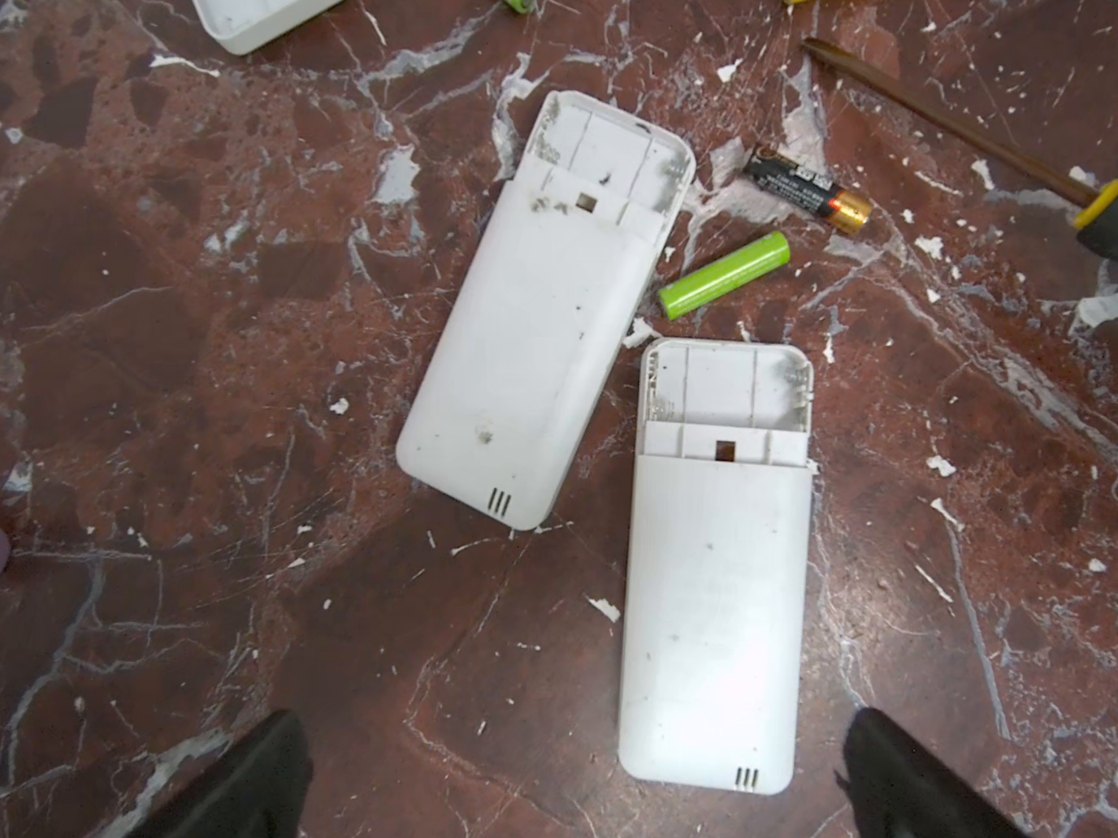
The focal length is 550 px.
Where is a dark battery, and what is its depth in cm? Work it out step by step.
Position in the image: (792, 182)
Opposite edges: (748, 159), (866, 220)
Span in pixels = √((866 - 748)² + (220 - 159)²) = 133 px
Physical span ≈ 4.2 cm
Distance from the camera = focal length × physical span / span in pixels = 550 × 4.2 / 133 = 17.4 cm
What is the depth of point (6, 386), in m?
0.202
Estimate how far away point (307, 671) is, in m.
0.191
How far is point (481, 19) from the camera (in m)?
0.194
